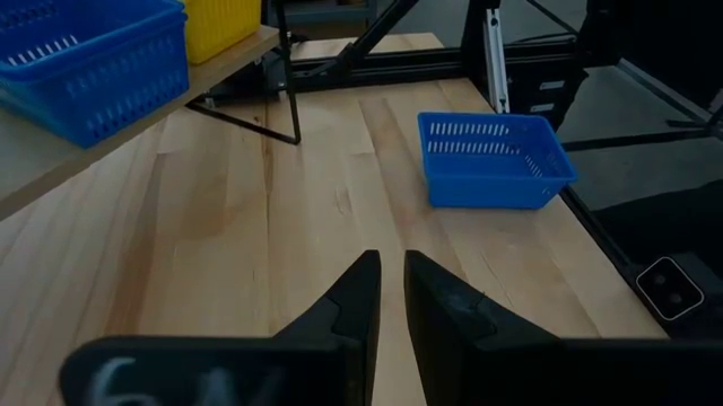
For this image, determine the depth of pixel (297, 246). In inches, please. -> 14.6 inches
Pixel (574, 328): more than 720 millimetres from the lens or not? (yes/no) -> no
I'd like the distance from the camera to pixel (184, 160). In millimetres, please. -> 458 millimetres
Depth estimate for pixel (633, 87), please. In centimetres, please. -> 224.7 centimetres
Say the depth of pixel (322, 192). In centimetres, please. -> 42.3 centimetres
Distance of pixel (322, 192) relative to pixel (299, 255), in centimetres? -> 9.0 centimetres
